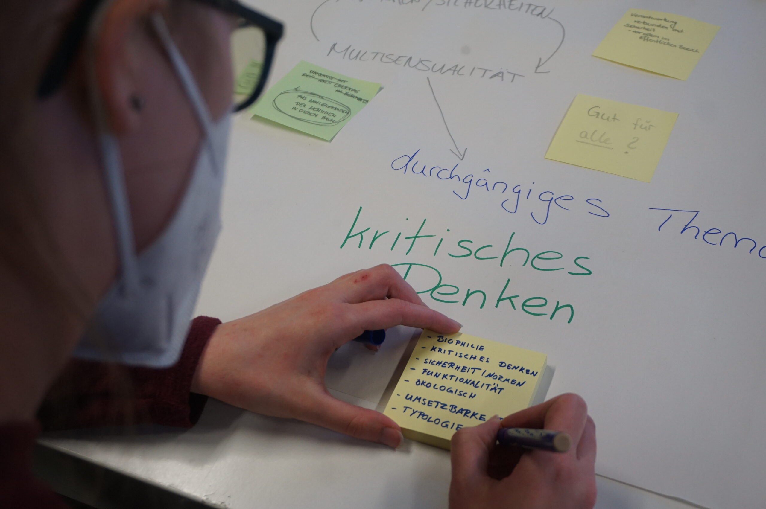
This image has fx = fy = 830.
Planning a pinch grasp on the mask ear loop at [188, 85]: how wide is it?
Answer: 0.6 cm
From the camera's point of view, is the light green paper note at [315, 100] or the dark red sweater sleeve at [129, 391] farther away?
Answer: the light green paper note
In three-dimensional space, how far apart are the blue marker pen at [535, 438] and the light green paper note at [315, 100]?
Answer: 35.4 cm
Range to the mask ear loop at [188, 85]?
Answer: 34.5 cm
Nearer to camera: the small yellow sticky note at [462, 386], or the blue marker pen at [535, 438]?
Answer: the blue marker pen
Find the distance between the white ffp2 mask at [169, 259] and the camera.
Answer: 37.5 cm
